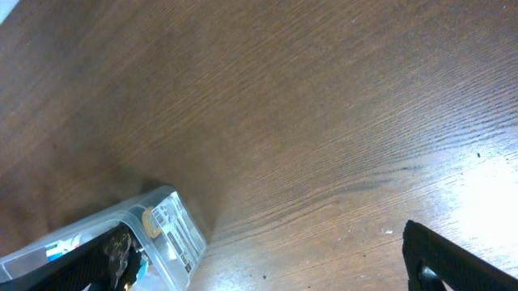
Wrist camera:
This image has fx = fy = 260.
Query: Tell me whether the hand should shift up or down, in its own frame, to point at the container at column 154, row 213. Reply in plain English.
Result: For pointing at the container at column 154, row 213, the required vertical shift in the gripper's own frame is down.
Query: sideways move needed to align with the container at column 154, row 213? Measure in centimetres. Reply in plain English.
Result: The lateral offset of the container at column 154, row 213 from the gripper fingertips is 11 cm left.
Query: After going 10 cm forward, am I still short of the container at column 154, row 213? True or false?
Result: true
